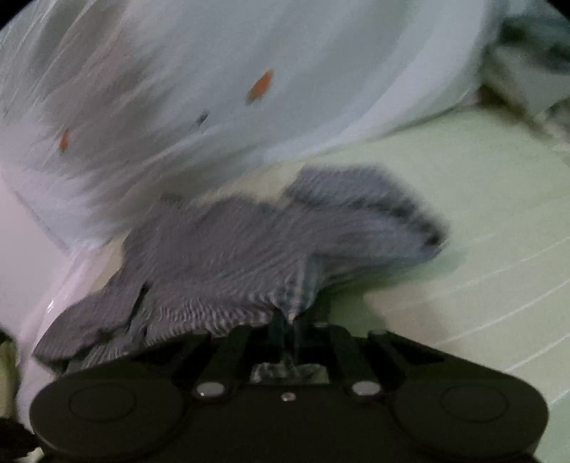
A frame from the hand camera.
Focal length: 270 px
**Question:** What is the distance between the camera and the spot at [213, 163]?
**Answer:** 522 mm

**Question:** Next, the distance between the spot at [119, 225] and the spot at [482, 150].
**Answer:** 849 mm

**Question:** What's the distance to the spot at [160, 135] from the camera position?
**Answer:** 456 mm

**Question:** the depth at the spot at [258, 54]?
**Answer:** 356 mm

**Question:** Distance from camera: which is greater, the spot at [515, 242] or the spot at [119, 225]?
**Answer:** the spot at [119, 225]

**Question:** The spot at [258, 54] to the spot at [135, 51], how far?
**Answer:** 222 mm

**Question:** Report the depth value at the spot at [135, 51].
**Answer:** 302 mm

**Question:** Distance, the spot at [213, 163] to the spot at [515, 242]?
**Answer:** 542 mm

